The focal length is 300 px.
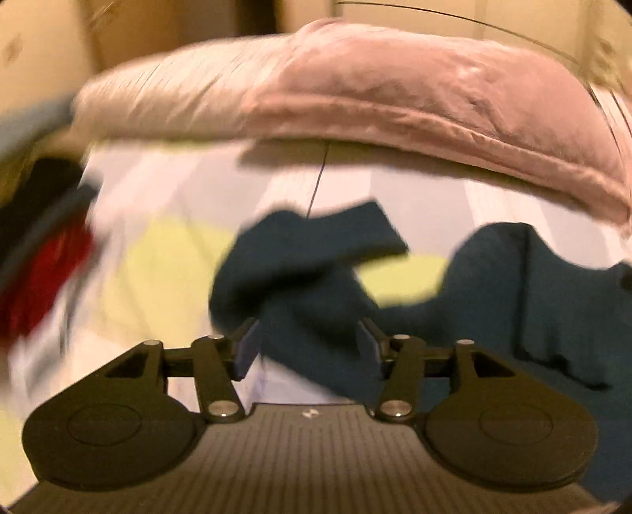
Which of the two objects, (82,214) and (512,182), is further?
(512,182)

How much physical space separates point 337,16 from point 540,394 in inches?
74.45

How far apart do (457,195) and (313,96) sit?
0.239 m

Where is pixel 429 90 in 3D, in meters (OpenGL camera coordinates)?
(0.165, 0.217, -0.332)

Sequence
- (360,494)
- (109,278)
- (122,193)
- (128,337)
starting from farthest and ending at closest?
(122,193) > (109,278) > (128,337) > (360,494)

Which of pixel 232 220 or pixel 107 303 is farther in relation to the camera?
pixel 232 220

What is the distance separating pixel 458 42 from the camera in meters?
0.404

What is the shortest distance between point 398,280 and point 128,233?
352 millimetres

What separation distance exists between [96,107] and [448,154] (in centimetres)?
66.8

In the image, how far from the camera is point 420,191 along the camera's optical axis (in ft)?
1.251

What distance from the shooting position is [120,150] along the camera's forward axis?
527mm

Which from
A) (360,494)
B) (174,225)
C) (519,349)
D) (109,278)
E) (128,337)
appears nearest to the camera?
(360,494)

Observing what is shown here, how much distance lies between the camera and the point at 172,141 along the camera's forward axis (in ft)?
1.697

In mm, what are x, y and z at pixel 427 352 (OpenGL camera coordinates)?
(41, -34, -91)

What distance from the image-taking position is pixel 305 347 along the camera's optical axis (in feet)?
0.767

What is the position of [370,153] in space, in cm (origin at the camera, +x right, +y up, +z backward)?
(9.9, 15.6, -44.4)

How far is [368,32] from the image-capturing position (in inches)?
15.58

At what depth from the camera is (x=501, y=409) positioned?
0.051 meters

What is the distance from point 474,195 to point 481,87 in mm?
169

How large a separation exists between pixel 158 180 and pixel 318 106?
284 millimetres

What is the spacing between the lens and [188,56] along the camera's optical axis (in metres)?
0.532

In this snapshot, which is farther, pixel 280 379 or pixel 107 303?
pixel 107 303

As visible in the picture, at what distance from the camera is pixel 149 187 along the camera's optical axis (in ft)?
1.394
